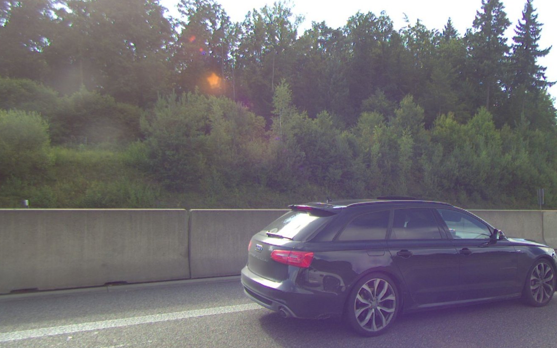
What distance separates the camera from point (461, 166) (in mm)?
40310

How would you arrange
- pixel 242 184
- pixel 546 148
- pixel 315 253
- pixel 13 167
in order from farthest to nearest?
pixel 546 148
pixel 242 184
pixel 13 167
pixel 315 253

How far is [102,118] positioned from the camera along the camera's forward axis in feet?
121

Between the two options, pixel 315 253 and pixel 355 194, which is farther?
pixel 355 194

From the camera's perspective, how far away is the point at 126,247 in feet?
23.3

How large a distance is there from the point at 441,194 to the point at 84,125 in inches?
1272

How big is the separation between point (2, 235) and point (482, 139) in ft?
170

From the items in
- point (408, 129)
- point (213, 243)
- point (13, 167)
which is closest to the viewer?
point (213, 243)

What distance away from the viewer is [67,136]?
1411 inches

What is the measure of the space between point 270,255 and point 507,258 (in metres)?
3.32

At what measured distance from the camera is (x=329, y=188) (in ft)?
113

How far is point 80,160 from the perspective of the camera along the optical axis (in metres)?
29.2

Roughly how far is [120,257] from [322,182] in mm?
28660

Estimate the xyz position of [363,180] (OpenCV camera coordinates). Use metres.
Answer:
(7.55, 0.60, 36.16)

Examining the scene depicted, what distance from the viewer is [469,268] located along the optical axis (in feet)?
15.9

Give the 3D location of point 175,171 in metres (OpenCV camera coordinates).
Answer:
(-6.69, -0.13, 28.44)

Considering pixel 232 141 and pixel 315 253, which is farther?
pixel 232 141

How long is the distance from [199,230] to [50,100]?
115ft

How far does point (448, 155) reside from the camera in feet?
134

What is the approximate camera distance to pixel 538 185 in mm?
46077

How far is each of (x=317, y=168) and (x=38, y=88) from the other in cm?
2302

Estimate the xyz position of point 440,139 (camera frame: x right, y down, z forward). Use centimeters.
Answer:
(1843, -386, 4567)

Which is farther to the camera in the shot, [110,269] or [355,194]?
[355,194]
